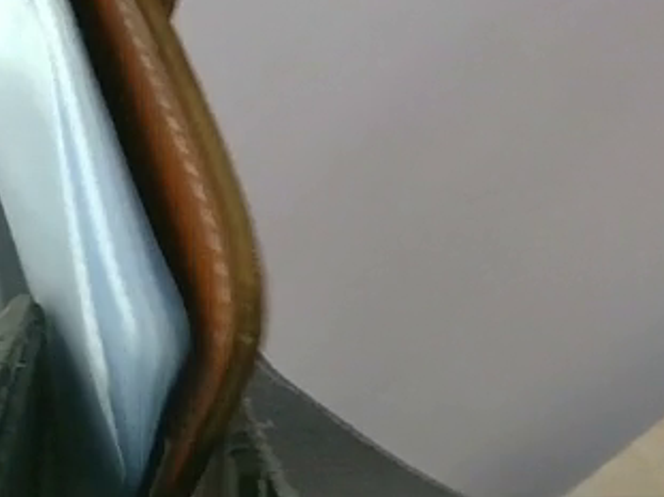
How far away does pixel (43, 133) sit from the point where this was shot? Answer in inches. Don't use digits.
four inches
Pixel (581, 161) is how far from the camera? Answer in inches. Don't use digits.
twenty-seven inches
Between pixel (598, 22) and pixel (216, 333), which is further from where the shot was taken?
pixel (598, 22)
